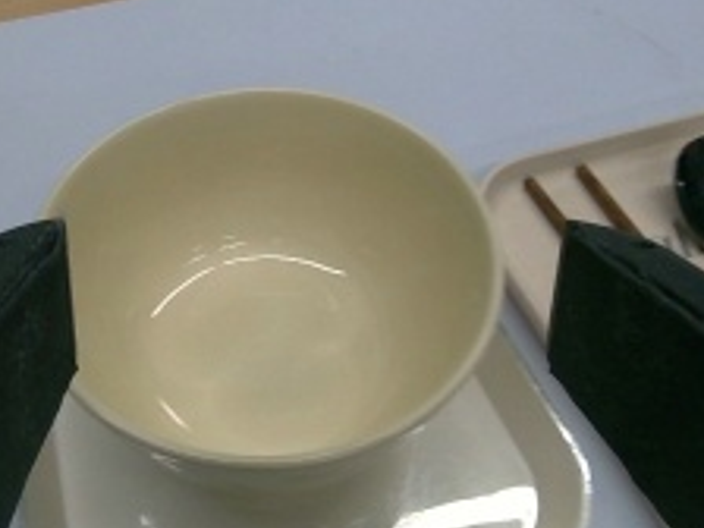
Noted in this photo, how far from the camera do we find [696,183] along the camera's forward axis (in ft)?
0.888

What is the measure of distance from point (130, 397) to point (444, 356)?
92mm

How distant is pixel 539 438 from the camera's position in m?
0.214

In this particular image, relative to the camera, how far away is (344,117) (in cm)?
21.1

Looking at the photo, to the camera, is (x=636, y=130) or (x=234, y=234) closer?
(x=234, y=234)

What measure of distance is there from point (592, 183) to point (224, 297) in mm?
153

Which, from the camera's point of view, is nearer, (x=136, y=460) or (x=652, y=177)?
(x=136, y=460)

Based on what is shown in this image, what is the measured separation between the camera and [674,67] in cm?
34.4

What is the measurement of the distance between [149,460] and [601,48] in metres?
0.286

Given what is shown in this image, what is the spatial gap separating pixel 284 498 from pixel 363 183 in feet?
0.321

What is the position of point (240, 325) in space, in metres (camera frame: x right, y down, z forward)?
(-0.038, 0.021, 0.229)

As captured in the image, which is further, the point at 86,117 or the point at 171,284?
the point at 86,117

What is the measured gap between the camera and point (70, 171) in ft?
0.595

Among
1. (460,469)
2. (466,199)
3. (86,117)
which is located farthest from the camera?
(86,117)

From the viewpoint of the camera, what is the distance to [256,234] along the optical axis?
234 millimetres

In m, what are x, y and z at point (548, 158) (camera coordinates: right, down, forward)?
(0.077, -0.042, 0.285)

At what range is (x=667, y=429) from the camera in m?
0.083

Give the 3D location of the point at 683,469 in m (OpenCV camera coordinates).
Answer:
(0.035, 0.022, 0.081)

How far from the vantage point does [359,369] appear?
0.225m

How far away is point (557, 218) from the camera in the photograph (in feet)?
0.889

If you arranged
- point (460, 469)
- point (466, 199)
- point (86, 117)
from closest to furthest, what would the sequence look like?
1. point (466, 199)
2. point (460, 469)
3. point (86, 117)

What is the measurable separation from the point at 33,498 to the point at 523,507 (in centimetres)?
13.8

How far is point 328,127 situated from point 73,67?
0.171 metres
